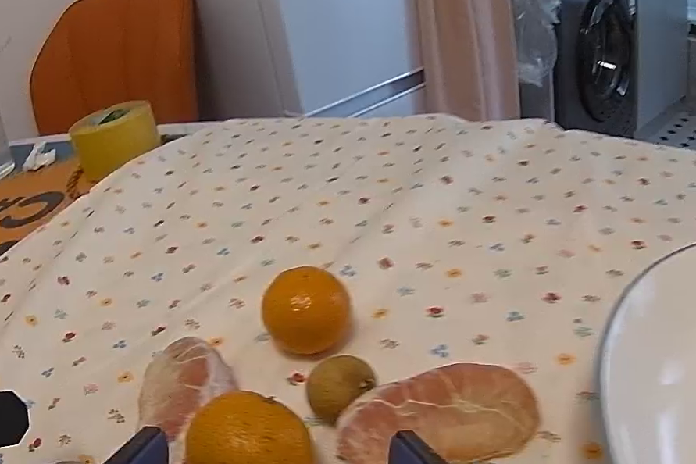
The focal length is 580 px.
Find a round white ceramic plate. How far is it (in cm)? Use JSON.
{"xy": [675, 332], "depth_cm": 18.4}
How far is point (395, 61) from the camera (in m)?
1.052
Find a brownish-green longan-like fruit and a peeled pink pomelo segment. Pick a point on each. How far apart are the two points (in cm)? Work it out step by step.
Brownish-green longan-like fruit: at (339, 387), depth ≈ 21.0 cm
Peeled pink pomelo segment: at (183, 383), depth ≈ 23.0 cm
Gap across the image ≈ 6.0 cm
Depth gap = 23.0 - 21.0 = 2.0 cm
Straight-line distance = √(gap across the image² + depth gap²) = √(6.0² + 2.0²) = 6.3 cm
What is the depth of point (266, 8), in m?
0.878
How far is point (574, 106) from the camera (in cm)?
144.4
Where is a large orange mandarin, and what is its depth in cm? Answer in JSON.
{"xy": [249, 451], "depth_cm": 18.1}
